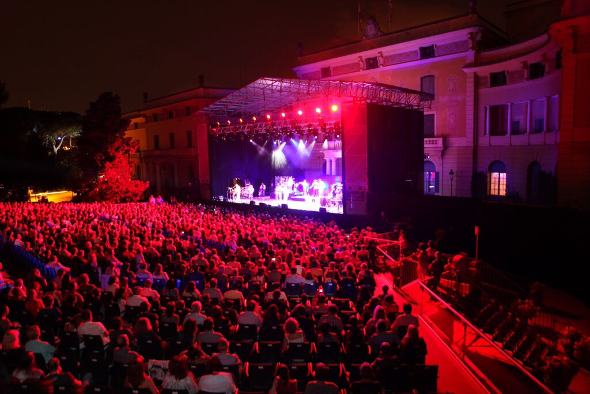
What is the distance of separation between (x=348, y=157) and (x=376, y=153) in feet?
4.70

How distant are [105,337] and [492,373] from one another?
648cm

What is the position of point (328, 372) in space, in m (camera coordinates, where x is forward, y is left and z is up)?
(5.21, -0.41, -2.15)

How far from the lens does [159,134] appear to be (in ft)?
156

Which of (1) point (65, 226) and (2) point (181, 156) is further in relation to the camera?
(2) point (181, 156)

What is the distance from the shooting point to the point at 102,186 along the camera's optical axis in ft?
115

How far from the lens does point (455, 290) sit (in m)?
10.9

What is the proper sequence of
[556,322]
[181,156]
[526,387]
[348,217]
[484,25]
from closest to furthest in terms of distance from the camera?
1. [526,387]
2. [556,322]
3. [348,217]
4. [484,25]
5. [181,156]

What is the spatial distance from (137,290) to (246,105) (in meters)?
20.6

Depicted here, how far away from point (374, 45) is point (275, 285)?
26.2m

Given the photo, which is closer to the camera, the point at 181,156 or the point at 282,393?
the point at 282,393

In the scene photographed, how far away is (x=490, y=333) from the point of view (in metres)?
9.35

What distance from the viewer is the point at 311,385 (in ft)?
16.8

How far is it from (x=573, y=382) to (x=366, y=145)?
1480 cm

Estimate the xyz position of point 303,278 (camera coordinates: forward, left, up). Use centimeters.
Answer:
(998, -21, -191)

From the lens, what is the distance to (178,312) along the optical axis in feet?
24.5

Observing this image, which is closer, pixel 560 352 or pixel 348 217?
pixel 560 352

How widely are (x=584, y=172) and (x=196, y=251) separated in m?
16.2

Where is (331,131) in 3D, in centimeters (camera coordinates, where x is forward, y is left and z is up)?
(2430, -209, 372)

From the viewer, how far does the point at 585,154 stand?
17844mm

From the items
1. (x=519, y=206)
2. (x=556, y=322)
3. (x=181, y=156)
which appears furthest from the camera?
(x=181, y=156)

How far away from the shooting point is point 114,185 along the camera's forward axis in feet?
115

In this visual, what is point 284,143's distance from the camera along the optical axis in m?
33.3
